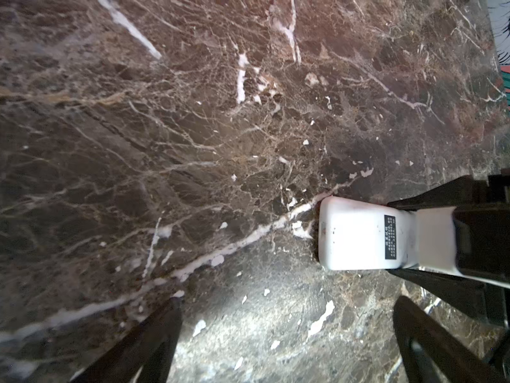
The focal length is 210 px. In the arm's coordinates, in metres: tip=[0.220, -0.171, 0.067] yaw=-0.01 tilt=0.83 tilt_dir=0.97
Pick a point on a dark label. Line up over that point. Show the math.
Dark label: at (390, 220)
Spot straight below the gripper: (237, 282)
Error right in the image ~ 0.138 m
Error up in the image ~ 0.039 m
Image right, in the arm's axes = (cos(yaw), sin(yaw)) = (cos(-0.01), sin(-0.01)) = (1.000, -0.010)
Image up, in the arm's axes = (-sin(yaw), cos(yaw)) = (0.010, 1.000)
Move = error right * image right + error up * image up = 0.138 * (1.000, -0.010) + 0.039 * (0.010, 1.000) = (0.138, 0.038) m
Goal = tip + move = (0.220, -0.171) + (0.138, 0.038) = (0.358, -0.133) m
Length of the move = sqrt(0.138**2 + 0.038**2) = 0.143 m
Lined up to begin with (within 0.02 m)? 0.143 >= 0.02, so no
